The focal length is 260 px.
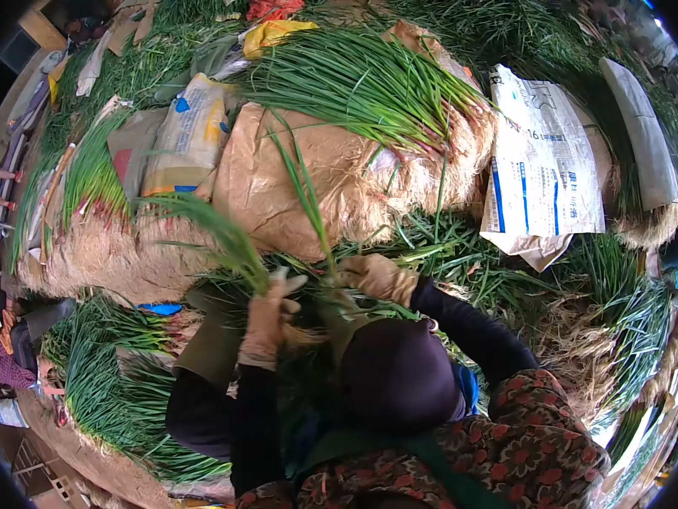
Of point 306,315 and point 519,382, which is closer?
point 519,382

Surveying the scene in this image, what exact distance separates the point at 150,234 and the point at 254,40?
35.13 inches

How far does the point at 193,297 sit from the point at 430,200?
28.58 inches

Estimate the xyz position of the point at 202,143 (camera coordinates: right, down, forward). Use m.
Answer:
(-0.352, -0.287, 0.564)

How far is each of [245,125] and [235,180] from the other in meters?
0.149

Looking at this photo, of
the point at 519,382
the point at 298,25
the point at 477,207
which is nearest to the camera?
the point at 519,382

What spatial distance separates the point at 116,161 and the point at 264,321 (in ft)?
2.004

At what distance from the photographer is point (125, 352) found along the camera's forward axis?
740 mm

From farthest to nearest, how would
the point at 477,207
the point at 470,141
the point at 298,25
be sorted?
the point at 298,25
the point at 477,207
the point at 470,141

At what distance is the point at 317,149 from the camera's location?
56.0cm

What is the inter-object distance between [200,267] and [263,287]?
0.275 metres

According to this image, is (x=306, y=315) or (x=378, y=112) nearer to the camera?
(x=378, y=112)

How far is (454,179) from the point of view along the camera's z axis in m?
0.536

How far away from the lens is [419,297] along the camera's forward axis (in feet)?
1.197

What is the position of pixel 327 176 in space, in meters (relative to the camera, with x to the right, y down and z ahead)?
(-0.024, -0.168, 0.545)

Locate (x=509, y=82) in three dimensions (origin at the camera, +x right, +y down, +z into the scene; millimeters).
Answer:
(540, -547, 559)

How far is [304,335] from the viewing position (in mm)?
434

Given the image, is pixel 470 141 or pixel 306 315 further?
pixel 306 315

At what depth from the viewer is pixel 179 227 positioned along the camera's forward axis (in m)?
0.537

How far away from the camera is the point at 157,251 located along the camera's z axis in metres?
0.532

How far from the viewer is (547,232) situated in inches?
22.40

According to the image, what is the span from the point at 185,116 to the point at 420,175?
0.640 m

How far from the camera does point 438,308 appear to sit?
35.7cm
